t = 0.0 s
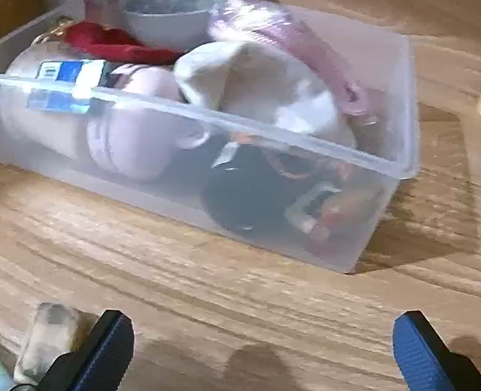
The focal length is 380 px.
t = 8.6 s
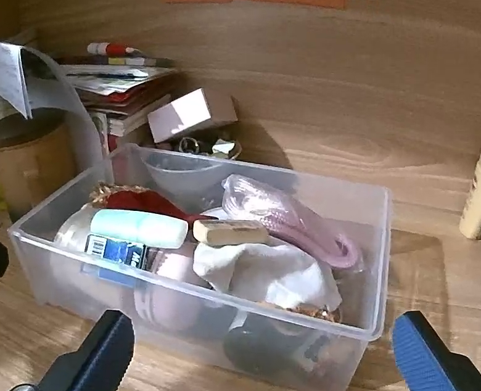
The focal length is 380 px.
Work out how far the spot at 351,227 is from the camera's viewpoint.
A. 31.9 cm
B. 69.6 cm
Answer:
A
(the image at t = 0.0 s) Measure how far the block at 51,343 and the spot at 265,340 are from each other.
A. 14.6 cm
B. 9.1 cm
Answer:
B
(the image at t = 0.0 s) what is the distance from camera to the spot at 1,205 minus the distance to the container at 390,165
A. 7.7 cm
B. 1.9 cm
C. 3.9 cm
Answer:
A
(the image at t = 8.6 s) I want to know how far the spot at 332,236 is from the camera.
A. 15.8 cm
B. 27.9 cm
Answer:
B
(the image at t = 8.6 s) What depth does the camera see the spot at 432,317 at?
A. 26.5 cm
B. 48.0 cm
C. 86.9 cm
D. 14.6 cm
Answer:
A
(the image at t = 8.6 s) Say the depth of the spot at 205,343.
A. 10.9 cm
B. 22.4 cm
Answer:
B
